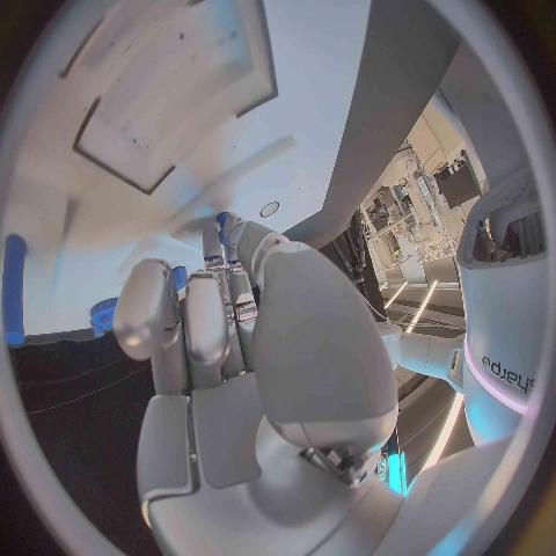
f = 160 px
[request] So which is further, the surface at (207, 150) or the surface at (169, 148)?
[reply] the surface at (207, 150)
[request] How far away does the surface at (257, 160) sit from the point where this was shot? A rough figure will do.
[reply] 94 mm
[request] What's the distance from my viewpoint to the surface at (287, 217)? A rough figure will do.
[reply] 206 mm
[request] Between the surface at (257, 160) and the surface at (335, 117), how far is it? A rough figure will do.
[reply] 65 mm
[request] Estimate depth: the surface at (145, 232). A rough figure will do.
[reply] 93 mm
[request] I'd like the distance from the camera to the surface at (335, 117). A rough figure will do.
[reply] 87 mm
